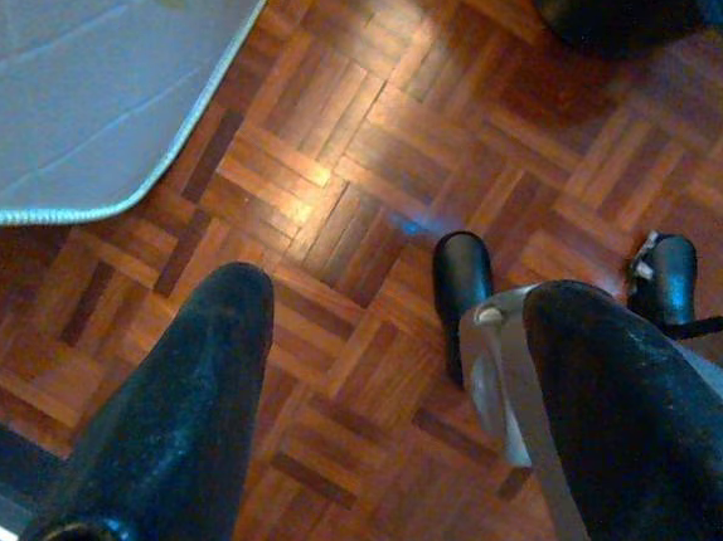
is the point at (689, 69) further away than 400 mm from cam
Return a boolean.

True

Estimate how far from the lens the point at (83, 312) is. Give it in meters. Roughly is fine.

It's 0.65 m away.

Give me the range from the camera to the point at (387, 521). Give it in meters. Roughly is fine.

Depth: 0.67 m.

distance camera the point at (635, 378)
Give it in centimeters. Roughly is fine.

7 cm from the camera.

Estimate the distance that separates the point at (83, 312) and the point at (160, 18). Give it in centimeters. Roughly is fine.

Roughly 40 cm in a straight line.

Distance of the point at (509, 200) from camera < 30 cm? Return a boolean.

False

